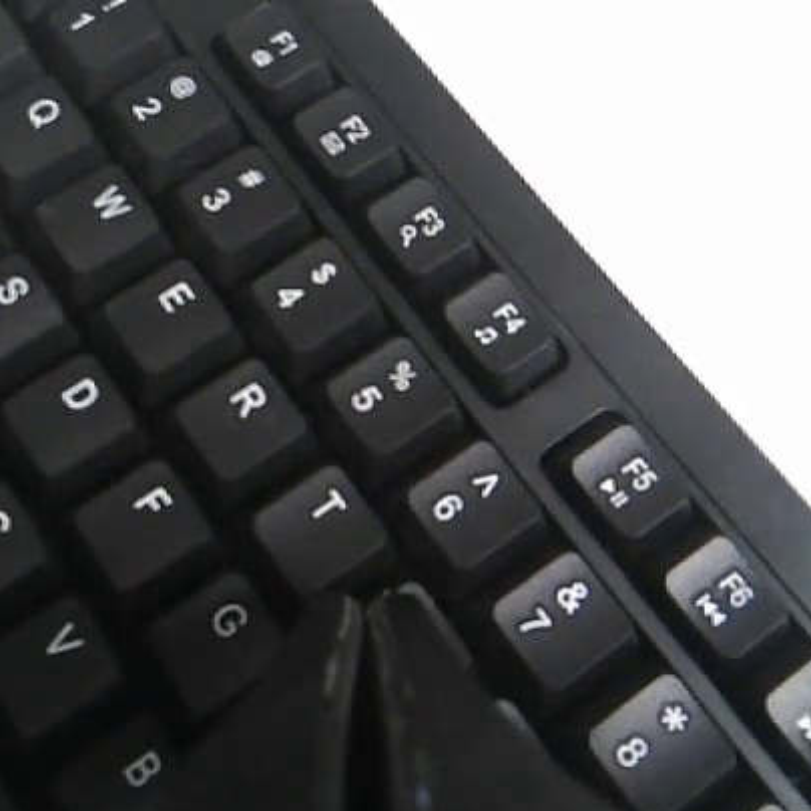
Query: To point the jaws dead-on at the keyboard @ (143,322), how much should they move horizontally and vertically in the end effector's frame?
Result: Move 3.0 centimeters to the left and 4.0 centimeters up.
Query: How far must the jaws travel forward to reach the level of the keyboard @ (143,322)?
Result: Looks like 3.7 centimeters.
